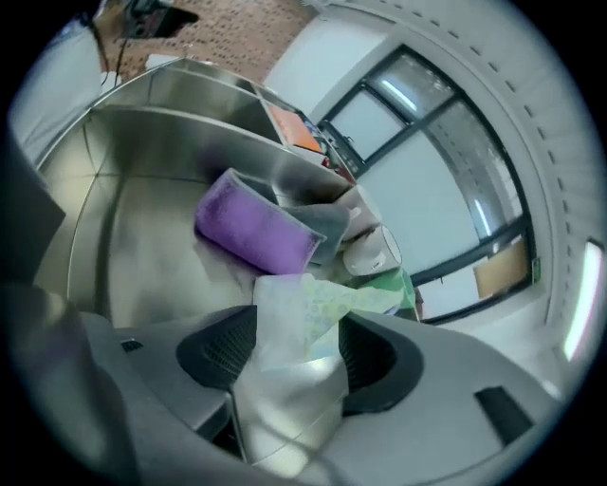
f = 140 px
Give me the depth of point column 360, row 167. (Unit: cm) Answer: The depth is 176.2cm.
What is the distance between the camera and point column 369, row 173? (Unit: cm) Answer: Roughly 178.0cm.
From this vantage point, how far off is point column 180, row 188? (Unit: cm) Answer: Its depth is about 13.5cm.
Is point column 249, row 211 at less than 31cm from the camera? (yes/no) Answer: yes
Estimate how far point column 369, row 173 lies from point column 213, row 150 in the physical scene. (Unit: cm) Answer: Roughly 210.6cm in a straight line.
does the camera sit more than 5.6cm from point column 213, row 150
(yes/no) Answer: yes
